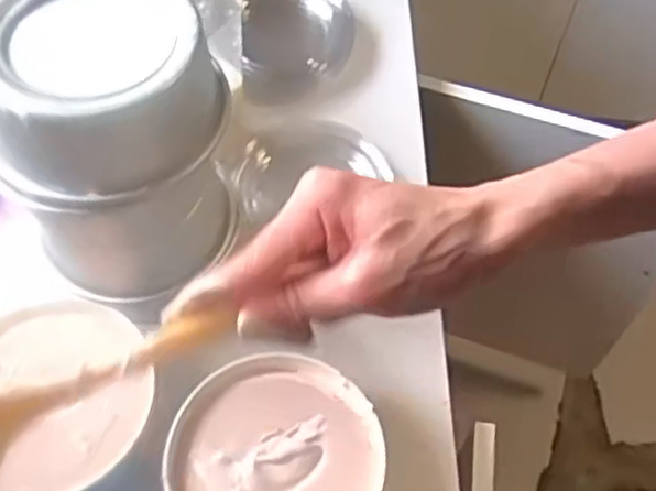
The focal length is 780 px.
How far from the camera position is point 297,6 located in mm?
888

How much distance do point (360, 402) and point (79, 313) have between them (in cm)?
23.7

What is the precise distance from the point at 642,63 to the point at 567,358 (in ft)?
2.056

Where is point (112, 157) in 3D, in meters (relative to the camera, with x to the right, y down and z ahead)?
(-0.138, -0.057, 0.507)

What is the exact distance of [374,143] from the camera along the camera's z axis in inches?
31.21

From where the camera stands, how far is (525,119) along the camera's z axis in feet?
2.995

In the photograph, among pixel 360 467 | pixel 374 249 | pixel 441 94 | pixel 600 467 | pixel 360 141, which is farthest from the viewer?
pixel 600 467

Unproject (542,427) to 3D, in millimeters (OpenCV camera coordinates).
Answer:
(414, 351, 1510)

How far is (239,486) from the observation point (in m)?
0.583

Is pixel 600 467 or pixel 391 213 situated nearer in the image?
pixel 391 213

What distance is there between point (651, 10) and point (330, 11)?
88.2cm

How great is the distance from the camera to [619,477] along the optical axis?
1.436 metres

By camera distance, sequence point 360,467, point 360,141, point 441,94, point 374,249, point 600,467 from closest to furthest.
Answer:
point 374,249, point 360,467, point 360,141, point 441,94, point 600,467

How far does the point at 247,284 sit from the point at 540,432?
50.58 inches

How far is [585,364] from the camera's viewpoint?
4.712ft

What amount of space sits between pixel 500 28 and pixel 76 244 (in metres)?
1.141

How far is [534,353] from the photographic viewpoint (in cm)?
144.1

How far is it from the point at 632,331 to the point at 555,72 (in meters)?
0.557

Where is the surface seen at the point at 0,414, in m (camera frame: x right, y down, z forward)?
(-0.127, 0.066, 0.314)

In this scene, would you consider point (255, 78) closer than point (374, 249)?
No

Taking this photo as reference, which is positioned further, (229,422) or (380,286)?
(229,422)

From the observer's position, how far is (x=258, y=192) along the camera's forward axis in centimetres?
79.6

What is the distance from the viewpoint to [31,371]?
0.630 m
